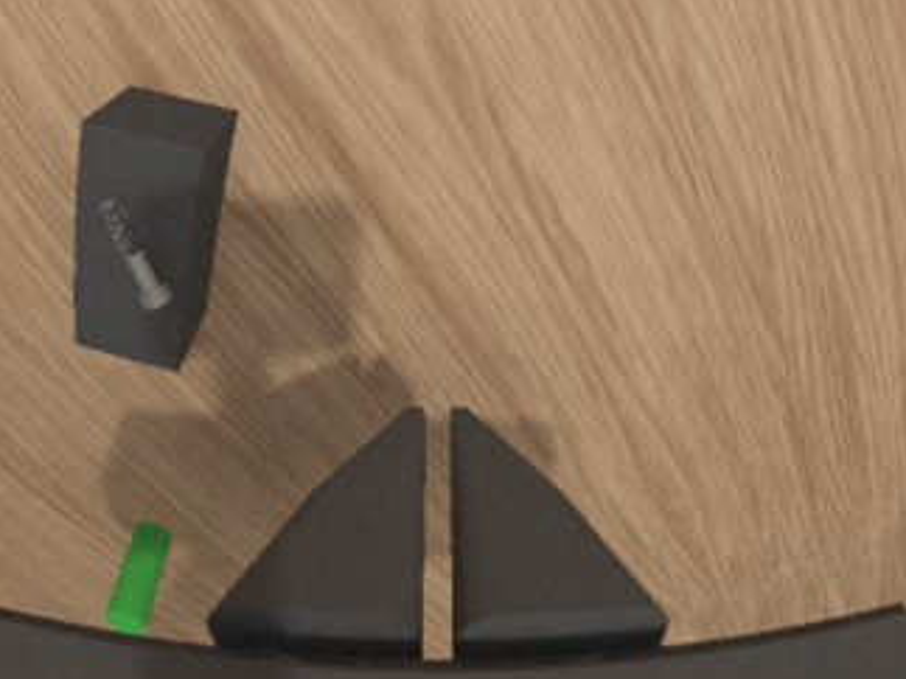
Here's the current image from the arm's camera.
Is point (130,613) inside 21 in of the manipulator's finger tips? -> Yes
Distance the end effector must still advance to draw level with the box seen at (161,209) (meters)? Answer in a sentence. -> Along the gripper's pointing direction, the box seen at (161,209) lies ahead of the fingertips by 0.069 m.
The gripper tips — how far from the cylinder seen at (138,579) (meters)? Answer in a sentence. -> Measured from the fingertips, the cylinder seen at (138,579) is 0.236 m away.
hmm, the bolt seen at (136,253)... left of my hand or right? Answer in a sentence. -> Horizontally, the bolt seen at (136,253) is offset from the gripper to the left.
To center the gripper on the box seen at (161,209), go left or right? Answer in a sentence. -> For alignment with the box seen at (161,209), the direction of travel is left.
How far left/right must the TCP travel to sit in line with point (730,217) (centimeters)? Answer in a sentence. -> Centering the tool tip on point (730,217) calls for a sideways translation of 10.4 cm right.
